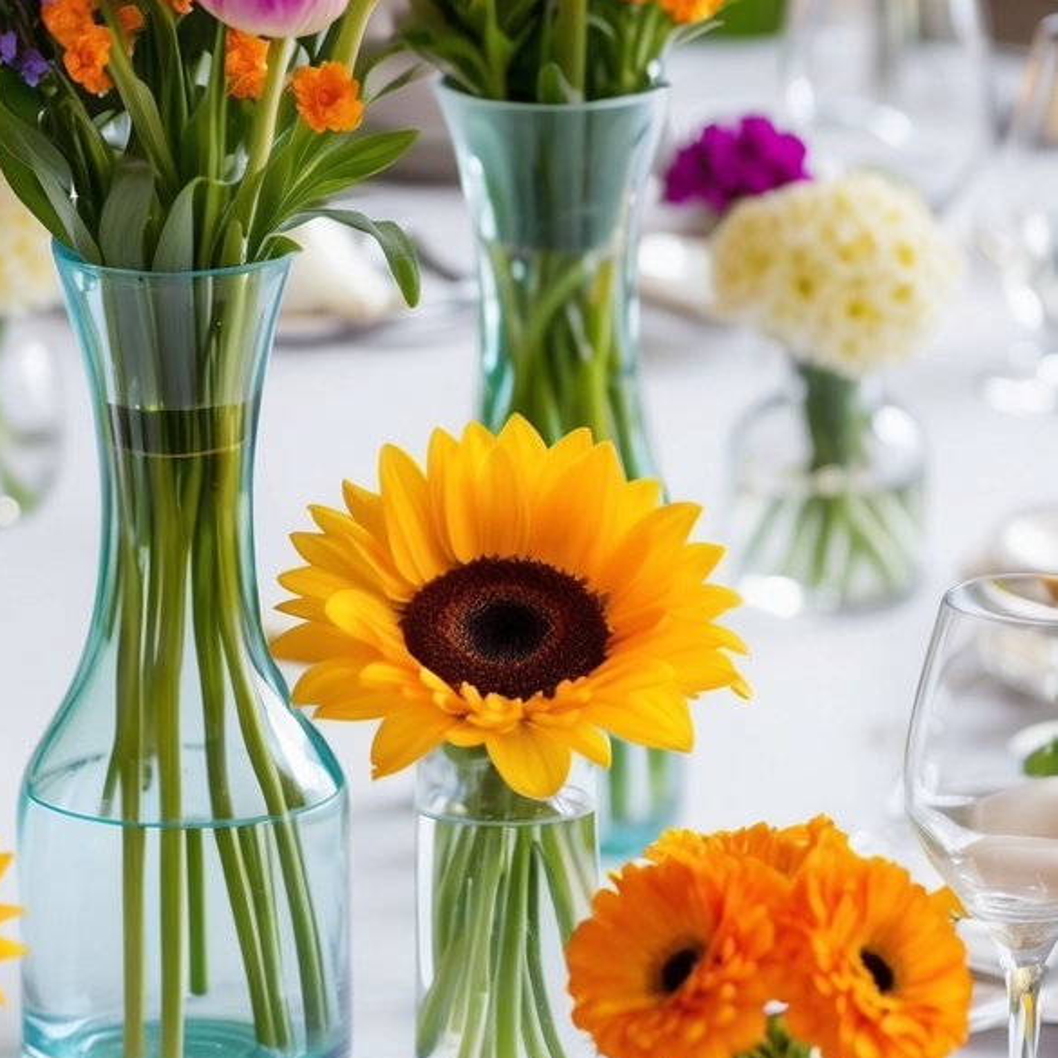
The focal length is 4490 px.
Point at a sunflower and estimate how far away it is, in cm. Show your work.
Location: (509, 604)
Opposite edges: (284, 588), (738, 641)
Apparent size = sqrt((738 - 284)^2 + (641 - 588)^2) = 457 px
Real size ≈ 12.7 cm
Distance from the camera = focal length * real size / apparent size = 4490 * 12.7 / 457 = 124.8 cm
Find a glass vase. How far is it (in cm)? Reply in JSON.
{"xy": [178, 744], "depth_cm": 128.1}
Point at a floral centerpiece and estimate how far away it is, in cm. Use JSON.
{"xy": [156, 178], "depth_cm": 124.9}
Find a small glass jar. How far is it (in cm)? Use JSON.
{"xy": [500, 957], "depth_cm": 128.3}
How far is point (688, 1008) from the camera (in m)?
1.131
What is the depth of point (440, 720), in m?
1.222
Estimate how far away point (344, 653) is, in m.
1.241
